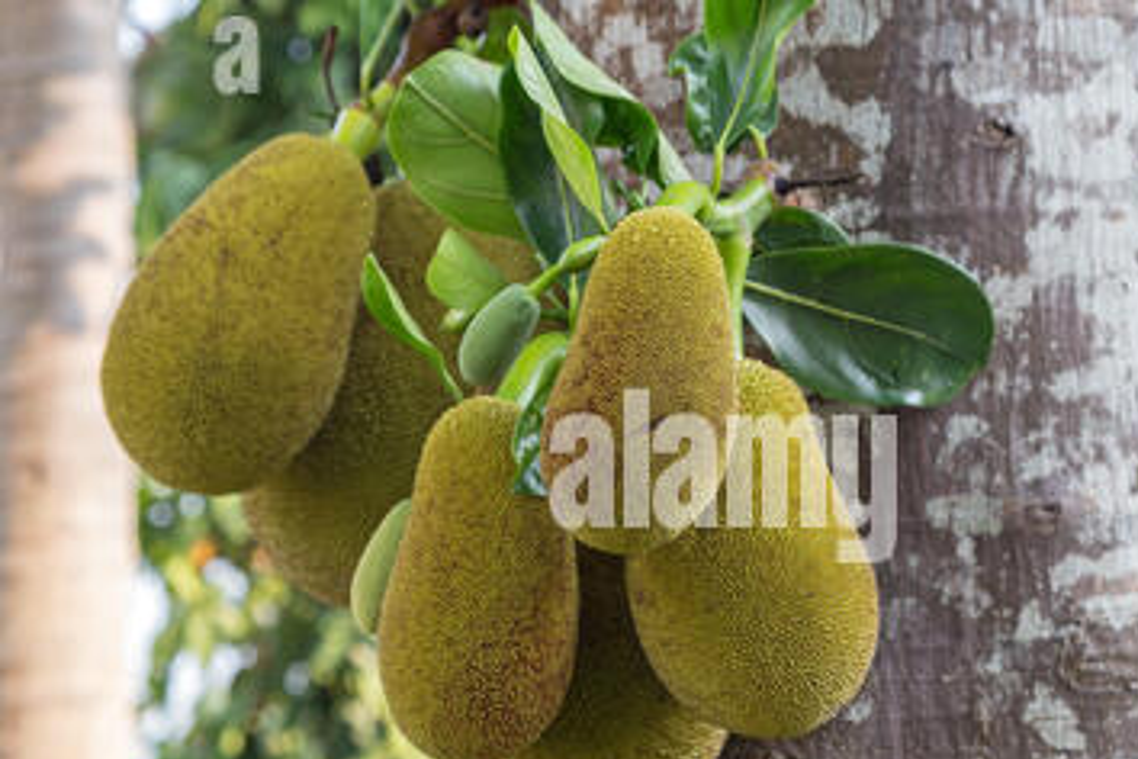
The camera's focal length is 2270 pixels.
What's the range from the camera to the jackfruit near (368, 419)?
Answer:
Depth: 2.16m.
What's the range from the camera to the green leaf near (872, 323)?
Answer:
Depth: 1.96m.
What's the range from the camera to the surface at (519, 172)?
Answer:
Depth: 1.94m.
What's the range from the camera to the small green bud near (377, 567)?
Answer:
Depth: 1.91m.
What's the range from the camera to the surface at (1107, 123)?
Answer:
Depth: 2.16m.
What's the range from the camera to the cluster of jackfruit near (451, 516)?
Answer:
Depth: 1.81m.
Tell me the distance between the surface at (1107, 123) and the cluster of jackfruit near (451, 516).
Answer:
Looks like 0.77m.
